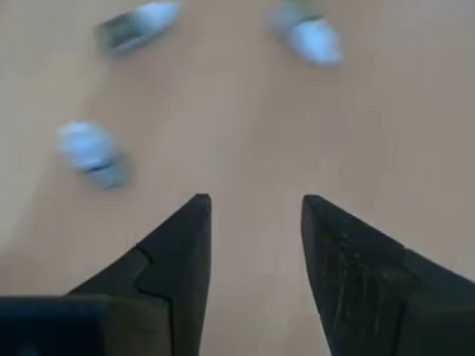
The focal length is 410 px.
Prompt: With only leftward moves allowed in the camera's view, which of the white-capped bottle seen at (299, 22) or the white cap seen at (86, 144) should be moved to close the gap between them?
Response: the white-capped bottle

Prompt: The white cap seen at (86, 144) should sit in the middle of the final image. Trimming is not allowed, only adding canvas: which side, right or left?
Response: left

